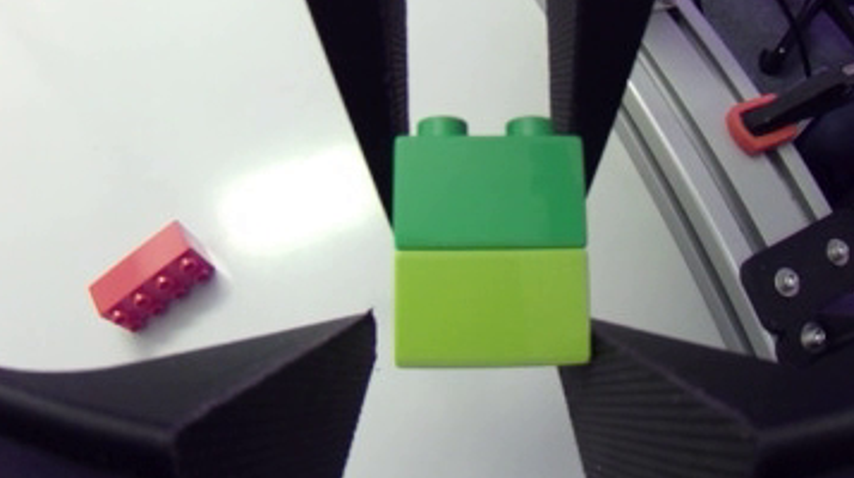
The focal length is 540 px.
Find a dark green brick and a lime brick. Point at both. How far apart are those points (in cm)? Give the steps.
Dark green brick: pixel (486, 190), depth: about 8.9 cm
Lime brick: pixel (486, 311), depth: about 8.7 cm
Offset across the image: about 2.0 cm
Depth offset = 8.9 - 8.7 = 0.2 cm
Distance = sqrt(offset across the image^2 + depth offset^2) = sqrt(2.0^2 + 0.2^2) = 2.0 cm
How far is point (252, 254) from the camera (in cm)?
27.1
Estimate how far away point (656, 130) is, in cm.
26.4
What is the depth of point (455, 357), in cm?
8.7
